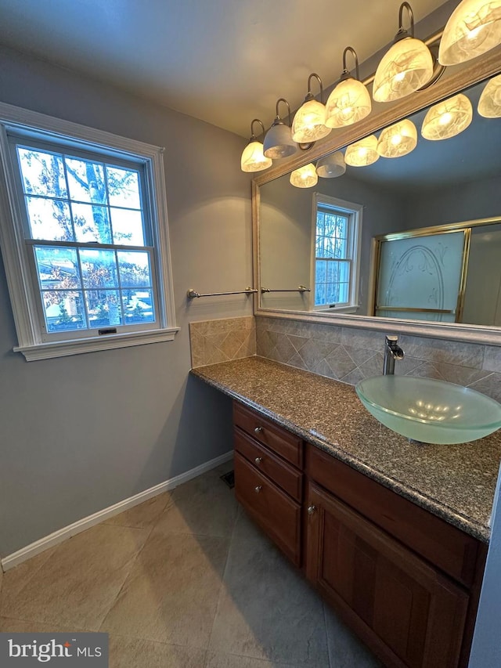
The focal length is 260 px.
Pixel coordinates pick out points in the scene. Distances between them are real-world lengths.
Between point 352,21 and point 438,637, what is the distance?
2.18 m

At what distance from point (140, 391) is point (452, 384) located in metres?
1.68

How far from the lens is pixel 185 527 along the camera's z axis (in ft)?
5.29

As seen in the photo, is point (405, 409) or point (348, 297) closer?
point (405, 409)

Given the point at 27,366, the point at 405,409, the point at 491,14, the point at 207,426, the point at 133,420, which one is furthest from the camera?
the point at 207,426

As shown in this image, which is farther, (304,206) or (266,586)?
(304,206)

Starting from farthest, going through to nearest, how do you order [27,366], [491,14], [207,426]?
[207,426] → [27,366] → [491,14]

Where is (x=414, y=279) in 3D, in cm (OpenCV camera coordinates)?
(79, -27, 127)

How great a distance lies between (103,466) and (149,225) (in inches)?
60.0

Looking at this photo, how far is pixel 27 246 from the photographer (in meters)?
1.30

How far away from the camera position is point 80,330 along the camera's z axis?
1.48 meters

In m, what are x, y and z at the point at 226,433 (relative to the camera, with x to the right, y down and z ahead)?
(-0.20, 0.82, 2.16)

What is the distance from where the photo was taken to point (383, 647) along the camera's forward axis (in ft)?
2.98

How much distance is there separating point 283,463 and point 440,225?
1.27 m

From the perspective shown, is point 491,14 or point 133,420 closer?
point 491,14

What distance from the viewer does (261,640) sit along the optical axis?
109 cm

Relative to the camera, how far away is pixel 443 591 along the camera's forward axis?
71cm

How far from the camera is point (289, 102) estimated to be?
61.5 inches

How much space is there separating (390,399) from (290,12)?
1637 mm

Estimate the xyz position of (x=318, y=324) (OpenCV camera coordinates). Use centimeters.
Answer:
(43, -6, 166)

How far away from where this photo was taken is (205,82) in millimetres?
1391

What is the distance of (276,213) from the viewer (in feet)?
6.38

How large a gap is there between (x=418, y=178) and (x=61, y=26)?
163 centimetres
